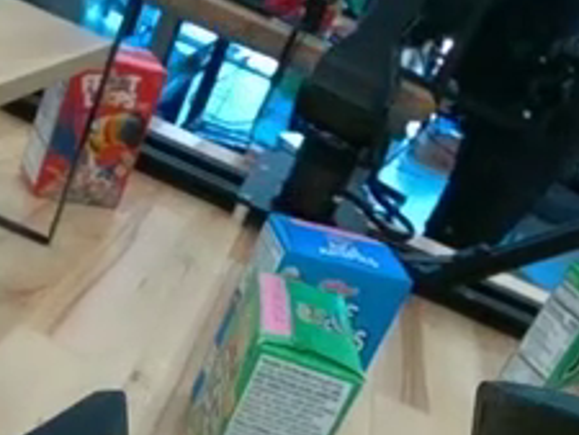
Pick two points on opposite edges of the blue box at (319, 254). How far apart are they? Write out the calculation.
Actual size ≈ 8.3 cm
Endpoints: (275, 213), (393, 322)
Apparent size = sqrt((393 - 275)^2 + (322 - 213)^2) = 161 px
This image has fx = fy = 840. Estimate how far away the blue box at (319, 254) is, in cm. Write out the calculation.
Depth = focal length * actual size / apparent size = 840 * 8.3 / 161 = 43.3 cm
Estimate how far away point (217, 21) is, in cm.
201.0
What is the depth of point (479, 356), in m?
0.717
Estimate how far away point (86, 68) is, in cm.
48.3
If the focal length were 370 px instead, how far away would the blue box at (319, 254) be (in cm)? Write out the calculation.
Depth = focal length * actual size / apparent size = 370 * 8.3 / 161 = 19.1 cm
